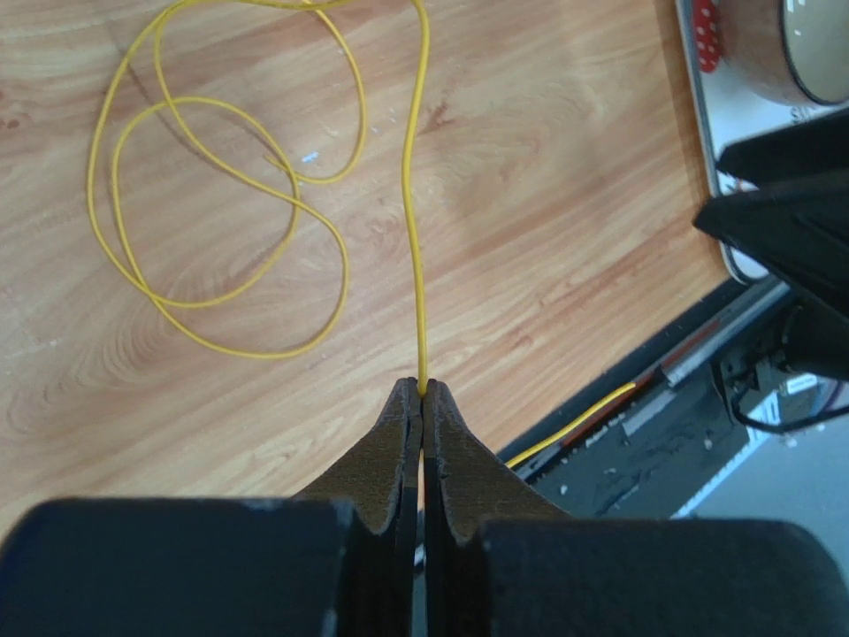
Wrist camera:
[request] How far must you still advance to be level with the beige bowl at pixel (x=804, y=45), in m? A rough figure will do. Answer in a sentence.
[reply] The fingertips would draw level with the beige bowl at pixel (x=804, y=45) after a forward move of 0.33 meters.
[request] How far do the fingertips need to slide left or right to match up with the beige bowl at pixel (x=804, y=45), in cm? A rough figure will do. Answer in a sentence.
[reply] The lateral shift required before the jaws line up with the beige bowl at pixel (x=804, y=45) is 27 centimeters right.
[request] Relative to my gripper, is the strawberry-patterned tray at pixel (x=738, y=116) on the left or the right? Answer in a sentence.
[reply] Horizontally, the strawberry-patterned tray at pixel (x=738, y=116) is offset from the gripper to the right.
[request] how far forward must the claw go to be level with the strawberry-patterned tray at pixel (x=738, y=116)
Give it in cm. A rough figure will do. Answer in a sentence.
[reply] Along the tool axis, the strawberry-patterned tray at pixel (x=738, y=116) sits beyond the tool tip by 31 centimeters.
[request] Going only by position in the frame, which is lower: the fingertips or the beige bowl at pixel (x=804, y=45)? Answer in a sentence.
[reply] The fingertips are lower in the frame.
